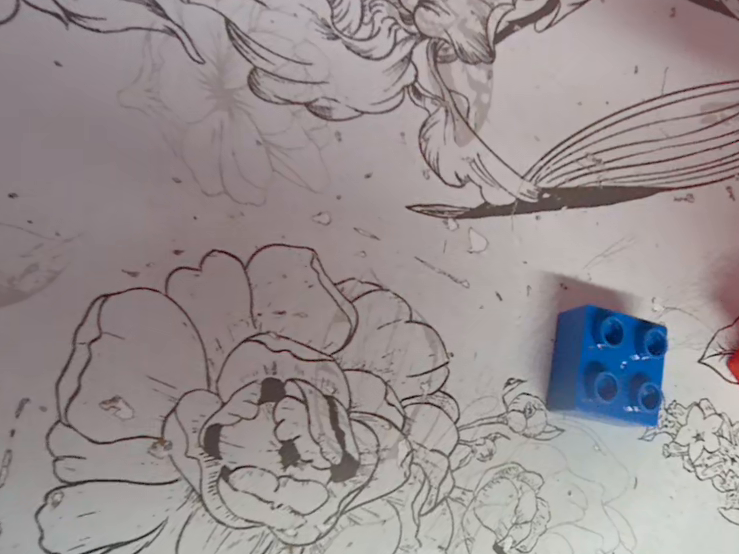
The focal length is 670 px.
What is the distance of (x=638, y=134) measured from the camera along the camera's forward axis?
23.7 centimetres

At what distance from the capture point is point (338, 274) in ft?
0.674

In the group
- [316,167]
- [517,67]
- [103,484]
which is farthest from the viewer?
[517,67]

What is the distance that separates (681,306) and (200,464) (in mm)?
165

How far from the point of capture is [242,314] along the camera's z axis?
0.198 m

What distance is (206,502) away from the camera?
18.7 centimetres

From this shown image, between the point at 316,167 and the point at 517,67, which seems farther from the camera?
the point at 517,67

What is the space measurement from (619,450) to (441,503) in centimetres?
6.5

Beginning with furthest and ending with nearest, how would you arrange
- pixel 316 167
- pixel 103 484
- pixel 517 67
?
pixel 517 67 → pixel 316 167 → pixel 103 484

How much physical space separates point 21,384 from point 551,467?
0.144m

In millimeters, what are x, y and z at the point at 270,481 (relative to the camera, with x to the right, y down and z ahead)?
(-25, 53, 191)

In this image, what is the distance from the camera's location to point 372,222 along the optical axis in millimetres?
210

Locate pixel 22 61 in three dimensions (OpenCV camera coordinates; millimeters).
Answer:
(-82, -48, 200)

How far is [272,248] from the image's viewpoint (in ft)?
0.667

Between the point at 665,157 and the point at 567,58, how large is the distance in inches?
1.94

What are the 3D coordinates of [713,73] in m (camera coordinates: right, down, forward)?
(0.135, -0.076, 0.250)

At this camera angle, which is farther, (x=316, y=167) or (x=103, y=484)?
(x=316, y=167)

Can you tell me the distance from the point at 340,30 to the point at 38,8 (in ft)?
0.247

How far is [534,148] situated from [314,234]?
3.11 inches

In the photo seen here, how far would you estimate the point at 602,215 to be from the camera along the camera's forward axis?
22.8 centimetres

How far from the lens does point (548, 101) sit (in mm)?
231

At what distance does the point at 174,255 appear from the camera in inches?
7.79
